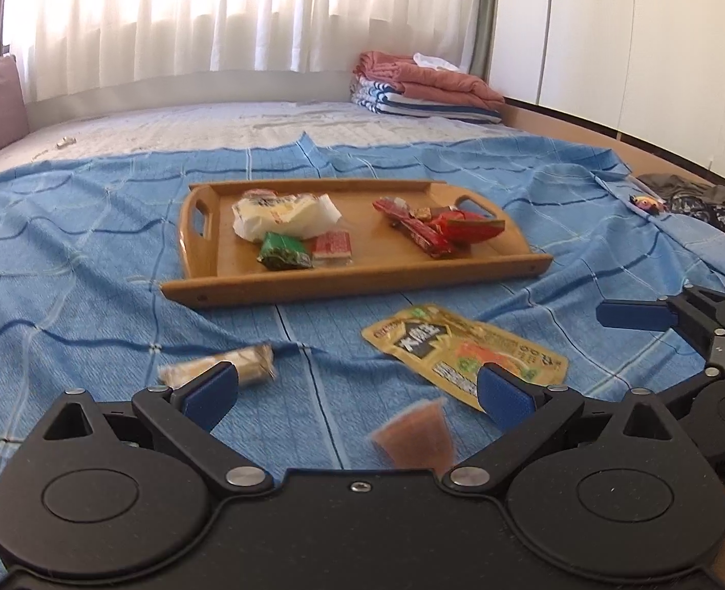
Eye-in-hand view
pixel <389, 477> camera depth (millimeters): 64
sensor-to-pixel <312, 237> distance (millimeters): 377
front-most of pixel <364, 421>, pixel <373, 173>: pixel <364, 421>
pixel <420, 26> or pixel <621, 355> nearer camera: pixel <621, 355>
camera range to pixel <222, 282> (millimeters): 276
